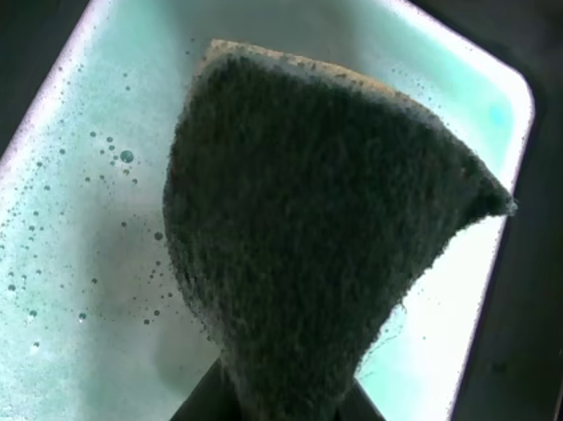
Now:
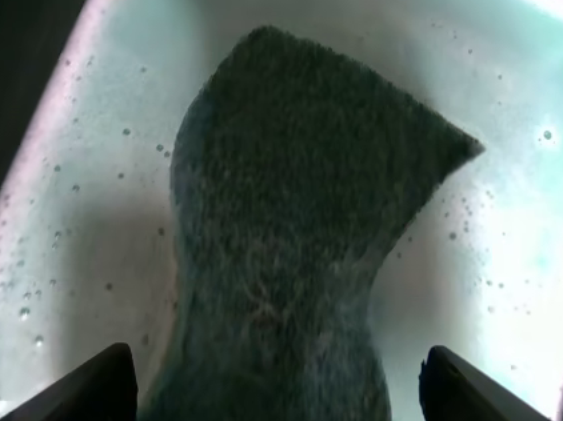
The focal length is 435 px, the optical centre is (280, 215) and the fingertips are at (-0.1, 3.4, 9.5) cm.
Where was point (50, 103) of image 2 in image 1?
[41, 102]
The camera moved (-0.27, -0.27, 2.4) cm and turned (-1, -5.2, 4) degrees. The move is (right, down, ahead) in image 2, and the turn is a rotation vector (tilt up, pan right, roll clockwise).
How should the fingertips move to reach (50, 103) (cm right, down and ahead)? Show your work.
In image 1: (41, 102)
Lens distortion: small
With the camera's turn undone = (41, 102) rotated by (1, 5.2, -4) degrees = (82, 114)
Shift in x = 82 - 50 = 32 px
Pixels from centre = 82 - 280 = -198 px
Depth = (focal length * move right - pixels from centre * move ahead) / shift = (435 * (-0.27) - (-198) * 2.4) / 32 = (-117.45 - (-475.2)) / 32 = 357.75 / 32 = 11.2 cm
Right of the camera = (x - centre x) * depth / focal length = (50 - 280) * 11.2 / 435 = -5.9 cm
Down from the camera = (y - centre y) * depth / focal length = (103 - 215) * 11.2 / 435 = -2.9 cm
From the fingertips = (right, down, depth) - fingertips = (-5.9, -2.9, 11.2) - (-0.1, 3.4, 9.5) = (-5.8, -6.3, 1.7) cm
Between the fingers? no
